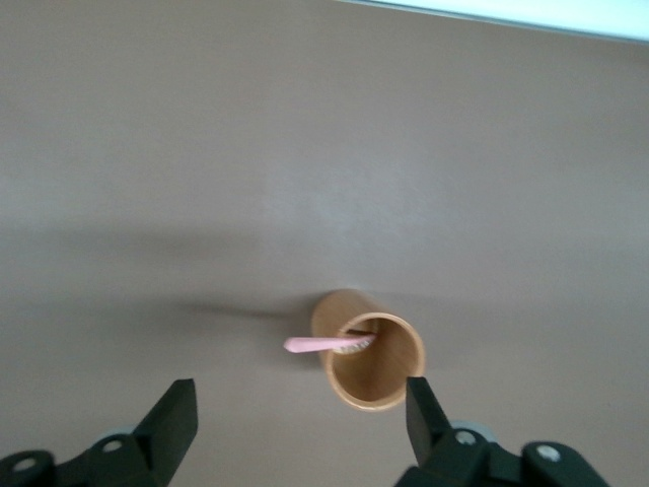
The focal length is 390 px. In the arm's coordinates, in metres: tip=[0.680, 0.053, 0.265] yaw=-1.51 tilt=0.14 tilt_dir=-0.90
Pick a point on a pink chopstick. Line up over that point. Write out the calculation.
Pink chopstick: at (327, 344)
Spot straight below the gripper: (287, 291)
Error right in the image ≈ 0.024 m
Error up in the image ≈ -0.016 m
Image right, in the arm's axes = (cos(yaw), sin(yaw)) = (cos(-1.51), sin(-1.51)) = (0.061, -0.998)
Image up, in the arm's axes = (-sin(yaw), cos(yaw)) = (0.998, 0.061)
Move = error right × image right + error up × image up = 0.024 × (0.061, -0.998) + (-0.016) × (0.998, 0.061) = (-0.015, -0.025) m
Target = tip + move = (0.680, 0.053) + (-0.015, -0.025) = (0.665, 0.028) m
Distance to move = √((-0.015)² + (-0.025)²) = 0.029 m
Lined up already (within 0.02 m)? 0.029 ≥ 0.02, so no
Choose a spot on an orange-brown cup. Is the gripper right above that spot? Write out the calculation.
Orange-brown cup: at (372, 361)
Spot straight below the gripper: (287, 291)
Error right in the image ≈ 0.081 m
Error up in the image ≈ -0.065 m
Image right, in the arm's axes = (cos(yaw), sin(yaw)) = (cos(-1.51), sin(-1.51)) = (0.061, -0.998)
Image up, in the arm's axes = (-sin(yaw), cos(yaw)) = (0.998, 0.061)
Move = error right × image right + error up × image up = 0.081 × (0.061, -0.998) + (-0.065) × (0.998, 0.061) = (-0.060, -0.085) m
Target = tip + move = (0.680, 0.053) + (-0.060, -0.085) = (0.620, -0.032) m
Distance to move = √((-0.060)² + (-0.085)²) = 0.104 m
Lined up (within 0.02 m)? 0.104 ≥ 0.02, so no
